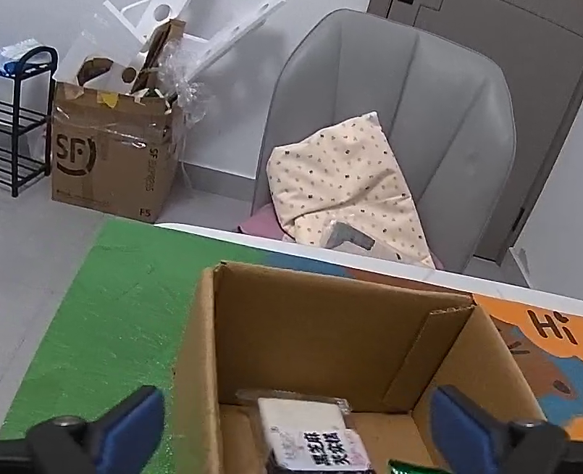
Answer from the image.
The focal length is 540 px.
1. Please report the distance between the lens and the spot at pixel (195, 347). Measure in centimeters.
23.6
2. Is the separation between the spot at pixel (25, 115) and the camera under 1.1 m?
no
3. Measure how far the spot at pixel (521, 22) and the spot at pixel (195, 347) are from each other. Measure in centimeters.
190.5
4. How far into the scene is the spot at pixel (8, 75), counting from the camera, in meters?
1.487
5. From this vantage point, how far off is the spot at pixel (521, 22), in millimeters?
1715
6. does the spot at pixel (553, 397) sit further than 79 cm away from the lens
no
